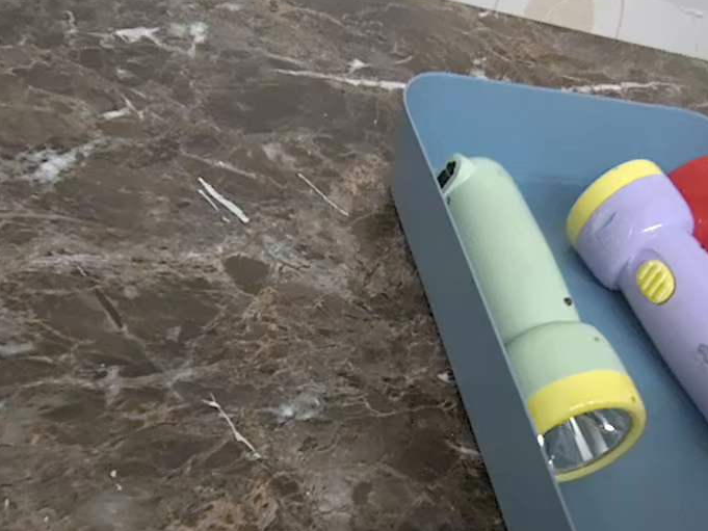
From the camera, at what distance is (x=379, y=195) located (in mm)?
307

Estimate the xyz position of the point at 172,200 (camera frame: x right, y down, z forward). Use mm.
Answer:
(-66, -20, 272)

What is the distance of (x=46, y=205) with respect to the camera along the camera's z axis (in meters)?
0.253

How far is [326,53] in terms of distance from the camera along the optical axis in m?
0.370

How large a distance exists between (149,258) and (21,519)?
9.5cm

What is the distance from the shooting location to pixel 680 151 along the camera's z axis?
14.07 inches

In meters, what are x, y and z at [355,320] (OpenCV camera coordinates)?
(0.001, 0.021, 0.256)

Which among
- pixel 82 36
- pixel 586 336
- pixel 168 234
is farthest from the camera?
pixel 82 36

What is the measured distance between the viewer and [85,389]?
21.1cm

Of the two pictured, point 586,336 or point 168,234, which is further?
point 168,234

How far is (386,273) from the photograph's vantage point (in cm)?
27.7

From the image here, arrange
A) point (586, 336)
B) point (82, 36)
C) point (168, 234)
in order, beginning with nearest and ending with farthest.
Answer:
point (586, 336)
point (168, 234)
point (82, 36)

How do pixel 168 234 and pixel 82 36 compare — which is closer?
pixel 168 234

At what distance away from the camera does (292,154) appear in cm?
30.9

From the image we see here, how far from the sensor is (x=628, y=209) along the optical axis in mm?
283

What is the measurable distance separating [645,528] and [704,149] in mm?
204

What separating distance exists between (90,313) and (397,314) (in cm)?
10.6

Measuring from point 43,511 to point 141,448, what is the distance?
0.030 m

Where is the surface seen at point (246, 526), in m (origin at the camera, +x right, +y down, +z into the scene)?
(-0.030, 0.070, 0.193)

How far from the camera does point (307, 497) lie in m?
0.204

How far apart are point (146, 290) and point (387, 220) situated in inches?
4.10

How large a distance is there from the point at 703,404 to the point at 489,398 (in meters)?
0.096
